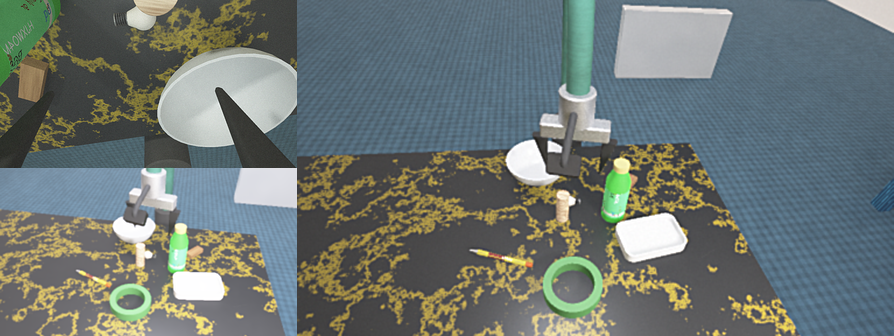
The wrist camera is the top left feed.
i need the depth for the bulb at x=135, y=19
A) 16.6 cm
B) 29.5 cm
C) 52.3 cm
A) 16.6 cm
Do you think pixel x=216, y=50 or pixel x=115, y=94 is closer to the camera?
A) pixel x=216, y=50
B) pixel x=115, y=94
A) pixel x=216, y=50
Depth comparison between pixel x=229, y=148 and the bowl at x=241, y=81: which is farther?
A) the bowl at x=241, y=81
B) pixel x=229, y=148
B) pixel x=229, y=148
distance pixel x=87, y=15 and pixel x=229, y=148
A) 191.5 cm
B) 299.6 cm
A) 191.5 cm
Check whether the distance from the camera to the block at x=32, y=78 is below 10 cm.
A) Yes
B) No
B) No
